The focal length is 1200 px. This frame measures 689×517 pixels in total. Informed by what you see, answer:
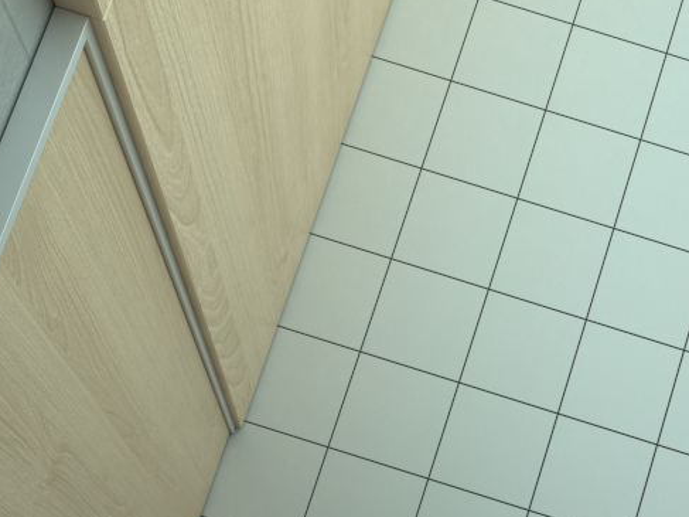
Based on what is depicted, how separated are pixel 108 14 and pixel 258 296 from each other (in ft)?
5.31

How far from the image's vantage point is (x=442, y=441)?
12.1 ft

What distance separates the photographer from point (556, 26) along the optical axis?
425 cm

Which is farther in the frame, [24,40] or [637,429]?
[637,429]

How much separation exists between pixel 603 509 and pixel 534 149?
1.20 metres

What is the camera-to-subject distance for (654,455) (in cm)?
366

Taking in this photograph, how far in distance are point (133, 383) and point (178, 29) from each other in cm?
73

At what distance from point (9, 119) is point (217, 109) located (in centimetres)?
78

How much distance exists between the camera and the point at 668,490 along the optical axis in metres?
3.61

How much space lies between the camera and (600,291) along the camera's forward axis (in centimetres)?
388

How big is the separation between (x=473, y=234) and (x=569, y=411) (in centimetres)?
65

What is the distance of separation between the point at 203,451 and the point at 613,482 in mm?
1256

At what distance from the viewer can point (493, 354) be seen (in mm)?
3792

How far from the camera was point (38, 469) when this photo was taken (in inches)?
82.3

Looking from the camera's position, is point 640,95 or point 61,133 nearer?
point 61,133

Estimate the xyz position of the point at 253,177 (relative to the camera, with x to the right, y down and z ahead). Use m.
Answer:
(-0.21, -0.18, 2.99)

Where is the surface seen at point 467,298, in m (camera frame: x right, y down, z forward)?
(0.39, 0.13, 3.87)

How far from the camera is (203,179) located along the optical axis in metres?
2.55

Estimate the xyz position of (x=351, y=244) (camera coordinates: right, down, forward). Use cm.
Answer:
(2, -4, 394)

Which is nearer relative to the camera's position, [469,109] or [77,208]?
[77,208]

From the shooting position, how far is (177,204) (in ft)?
7.94

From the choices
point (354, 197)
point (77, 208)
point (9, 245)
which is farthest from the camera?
point (354, 197)

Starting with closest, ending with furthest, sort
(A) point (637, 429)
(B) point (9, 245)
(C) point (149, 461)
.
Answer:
(B) point (9, 245) < (C) point (149, 461) < (A) point (637, 429)
